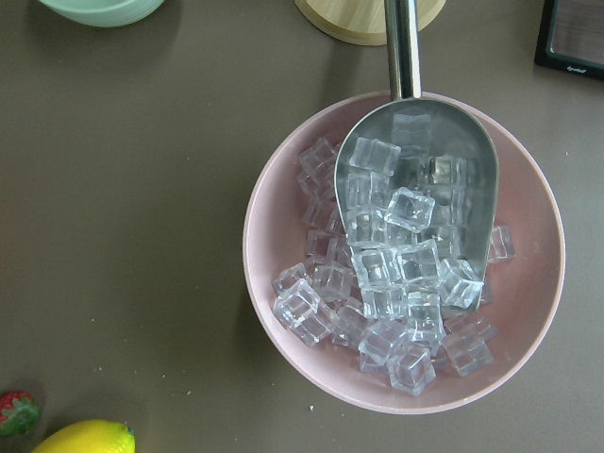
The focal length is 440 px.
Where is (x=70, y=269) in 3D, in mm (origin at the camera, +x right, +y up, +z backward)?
(-192, -37, -359)

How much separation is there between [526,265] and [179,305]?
10.35 inches

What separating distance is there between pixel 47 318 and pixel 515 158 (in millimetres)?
372

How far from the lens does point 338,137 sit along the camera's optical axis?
30.7 centimetres

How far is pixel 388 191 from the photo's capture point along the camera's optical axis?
0.28 m

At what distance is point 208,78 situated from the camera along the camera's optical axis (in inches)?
14.99

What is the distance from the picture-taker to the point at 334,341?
31.8cm

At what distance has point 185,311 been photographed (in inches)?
14.03

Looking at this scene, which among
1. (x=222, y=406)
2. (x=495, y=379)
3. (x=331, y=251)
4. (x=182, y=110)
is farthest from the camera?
(x=182, y=110)

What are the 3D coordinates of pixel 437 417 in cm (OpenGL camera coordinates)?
(10.8, -15.4, -34.9)

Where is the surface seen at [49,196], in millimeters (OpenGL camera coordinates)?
(-213, 24, -366)

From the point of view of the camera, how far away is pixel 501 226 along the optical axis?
318 mm

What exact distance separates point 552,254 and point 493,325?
6.3 centimetres

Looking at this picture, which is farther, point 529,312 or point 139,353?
point 139,353

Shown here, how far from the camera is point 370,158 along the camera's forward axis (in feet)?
0.93

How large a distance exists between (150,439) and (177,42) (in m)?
0.33

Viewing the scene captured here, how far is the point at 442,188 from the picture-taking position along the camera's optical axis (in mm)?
281

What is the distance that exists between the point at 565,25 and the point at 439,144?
0.21 m

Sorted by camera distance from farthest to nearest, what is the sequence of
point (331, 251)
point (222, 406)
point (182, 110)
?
point (182, 110) > point (222, 406) > point (331, 251)

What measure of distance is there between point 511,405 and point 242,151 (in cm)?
30.4

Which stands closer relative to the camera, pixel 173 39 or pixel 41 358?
pixel 41 358

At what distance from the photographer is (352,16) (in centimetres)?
37.8

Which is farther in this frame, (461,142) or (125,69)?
(125,69)
